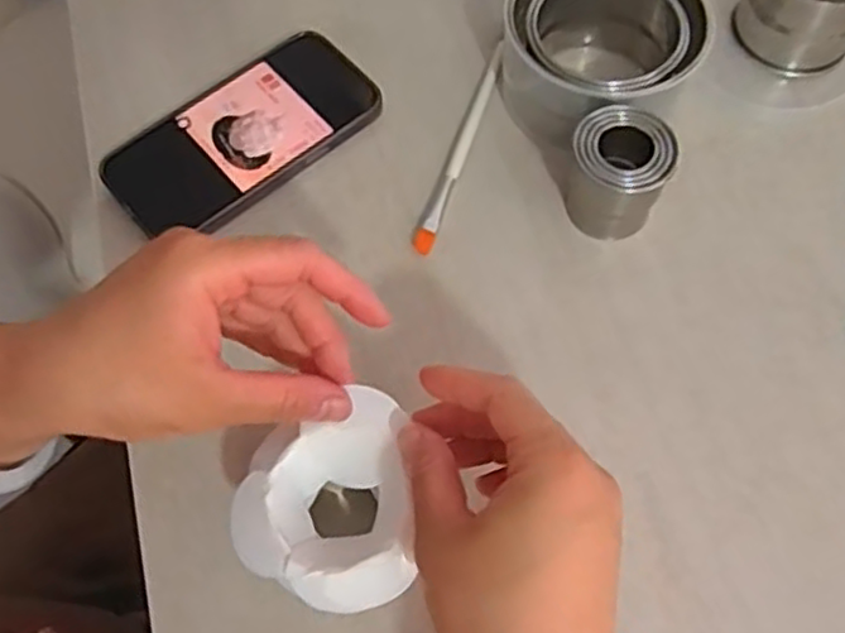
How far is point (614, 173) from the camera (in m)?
0.416
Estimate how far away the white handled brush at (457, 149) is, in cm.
47.5
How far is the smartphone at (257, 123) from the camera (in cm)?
47.2
